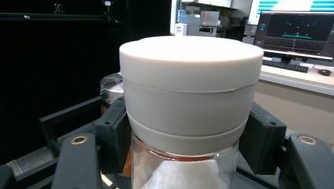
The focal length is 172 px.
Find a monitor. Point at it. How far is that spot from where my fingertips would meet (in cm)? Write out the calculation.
Where the fingertips would meet: at (180, 104), depth ≈ 11.2 cm
Monitor: at (296, 32), depth ≈ 146.6 cm
Forward = object depth - fingertip depth = 146.6 - 11.2 = 135.4 cm
Right of the fingertips ≈ 111.2 cm
Down from the fingertips ≈ -54.0 cm
Total distance = √(forward² + right² + down²) = √(135.4² + 111.2² + (-54.0)²) = 183.3 cm
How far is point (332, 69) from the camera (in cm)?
140.5
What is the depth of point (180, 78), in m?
0.054
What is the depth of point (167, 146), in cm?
6.6
